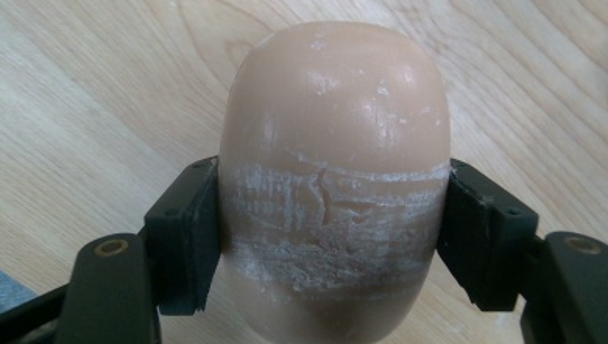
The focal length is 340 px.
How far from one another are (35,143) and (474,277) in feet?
0.482

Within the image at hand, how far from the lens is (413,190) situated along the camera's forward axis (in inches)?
2.96

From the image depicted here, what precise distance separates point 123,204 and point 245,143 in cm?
8.2

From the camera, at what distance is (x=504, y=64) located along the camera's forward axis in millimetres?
120

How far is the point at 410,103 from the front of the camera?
7.1cm

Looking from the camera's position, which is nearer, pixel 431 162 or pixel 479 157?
pixel 431 162

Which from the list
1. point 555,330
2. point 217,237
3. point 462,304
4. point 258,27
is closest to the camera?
point 555,330

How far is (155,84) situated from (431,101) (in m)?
0.093

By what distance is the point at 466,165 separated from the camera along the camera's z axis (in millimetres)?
93

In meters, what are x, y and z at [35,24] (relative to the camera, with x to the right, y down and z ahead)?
(-0.089, -0.049, 0.111)

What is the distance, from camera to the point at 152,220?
0.218 ft

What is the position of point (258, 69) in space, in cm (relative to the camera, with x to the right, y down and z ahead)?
(-1.0, -2.2, 7.4)

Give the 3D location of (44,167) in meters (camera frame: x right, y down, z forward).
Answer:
(-0.096, -0.002, 0.124)

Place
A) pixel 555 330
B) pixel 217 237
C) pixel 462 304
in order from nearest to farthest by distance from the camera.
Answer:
pixel 555 330, pixel 217 237, pixel 462 304

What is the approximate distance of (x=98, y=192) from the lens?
12.8 cm

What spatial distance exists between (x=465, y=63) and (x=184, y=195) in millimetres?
105

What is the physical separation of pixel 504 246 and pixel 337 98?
4.6 cm

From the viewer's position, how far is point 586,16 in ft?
0.374

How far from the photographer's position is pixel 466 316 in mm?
153

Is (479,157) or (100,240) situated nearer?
(100,240)

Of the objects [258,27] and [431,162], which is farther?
[258,27]

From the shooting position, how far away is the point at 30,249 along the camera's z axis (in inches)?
5.25

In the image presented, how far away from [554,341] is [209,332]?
0.129 metres
